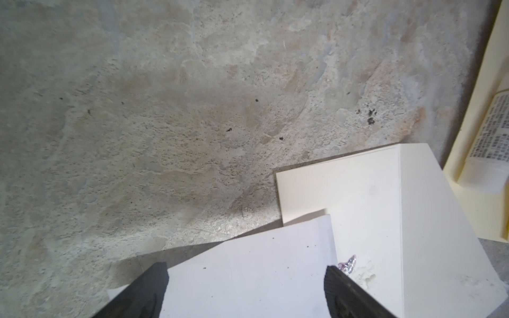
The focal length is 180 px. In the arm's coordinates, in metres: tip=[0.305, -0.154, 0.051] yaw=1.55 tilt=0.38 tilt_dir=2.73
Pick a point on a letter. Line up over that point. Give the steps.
Letter: at (264, 245)
Going straight down, the gripper lands at: (235, 231)
Error right in the picture ≈ 0.022 m
Error up in the picture ≈ -0.011 m
Picture right, in the arm's axes = (cos(yaw), sin(yaw)) = (cos(1.55), sin(1.55)) = (0.021, 1.000)
Picture up, in the arm's axes = (-sin(yaw), cos(yaw)) = (-1.000, 0.021)
Move = error right × picture right + error up × picture up = 0.022 × (0.021, 1.000) + (-0.011) × (-1.000, 0.021) = (0.011, 0.022) m
New position = tip + move = (0.305, -0.154) + (0.011, 0.022) = (0.316, -0.132) m
Length of the move = √(0.011² + 0.022²) = 0.025 m
Lined up already (within 0.02 m)? 0.025 ≥ 0.02, so no
